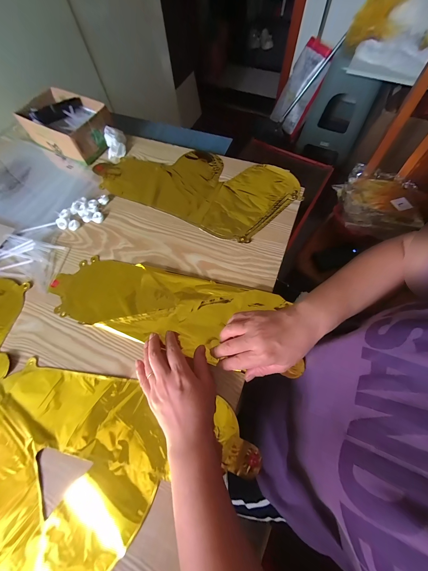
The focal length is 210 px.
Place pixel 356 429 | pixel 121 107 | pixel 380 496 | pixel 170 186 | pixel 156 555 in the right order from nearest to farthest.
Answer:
1. pixel 380 496
2. pixel 356 429
3. pixel 156 555
4. pixel 170 186
5. pixel 121 107

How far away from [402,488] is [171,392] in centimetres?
21.7

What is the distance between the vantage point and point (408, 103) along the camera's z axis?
0.65 meters

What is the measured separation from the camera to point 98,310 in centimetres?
35.9

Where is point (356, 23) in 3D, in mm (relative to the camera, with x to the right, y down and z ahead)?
(977, -1800, 1443)

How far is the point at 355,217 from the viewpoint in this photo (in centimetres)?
70.7

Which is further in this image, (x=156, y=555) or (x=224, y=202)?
(x=224, y=202)

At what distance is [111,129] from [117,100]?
100.1cm

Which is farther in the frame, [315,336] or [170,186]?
[170,186]

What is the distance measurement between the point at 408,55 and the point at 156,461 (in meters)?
2.23

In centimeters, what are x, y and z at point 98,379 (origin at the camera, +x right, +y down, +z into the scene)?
(-17.6, 14.4, 32.0)

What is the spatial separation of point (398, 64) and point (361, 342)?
73.41 inches

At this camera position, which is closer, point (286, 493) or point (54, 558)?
point (54, 558)

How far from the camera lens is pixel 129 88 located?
115.0 cm

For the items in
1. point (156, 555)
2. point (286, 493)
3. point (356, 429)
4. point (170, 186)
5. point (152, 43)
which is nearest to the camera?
point (356, 429)

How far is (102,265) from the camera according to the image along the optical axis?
0.40 m

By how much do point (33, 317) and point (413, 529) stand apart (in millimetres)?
508

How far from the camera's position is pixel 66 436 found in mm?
293

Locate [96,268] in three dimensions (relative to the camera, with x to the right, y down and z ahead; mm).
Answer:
(-222, -32, 395)

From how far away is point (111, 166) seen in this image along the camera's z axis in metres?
0.50

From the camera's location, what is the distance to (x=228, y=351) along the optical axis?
28.3 centimetres

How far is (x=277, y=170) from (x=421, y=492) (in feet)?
1.69

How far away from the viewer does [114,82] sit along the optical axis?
3.636ft
